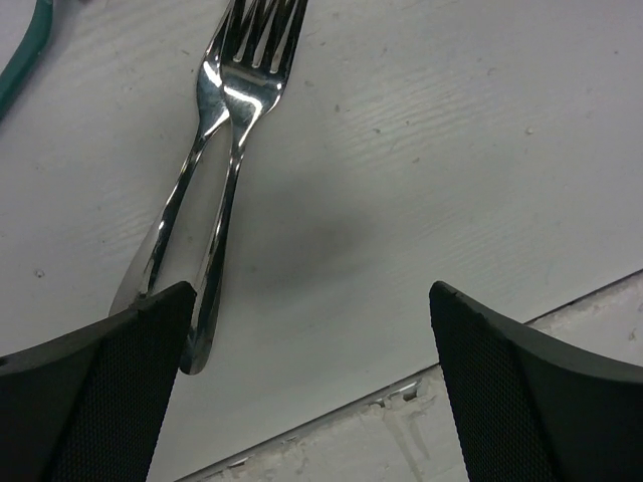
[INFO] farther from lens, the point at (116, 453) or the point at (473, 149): point at (473, 149)
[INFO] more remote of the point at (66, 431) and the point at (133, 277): point at (133, 277)
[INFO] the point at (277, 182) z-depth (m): 0.171
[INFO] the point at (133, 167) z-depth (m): 0.157
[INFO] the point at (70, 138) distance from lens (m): 0.149
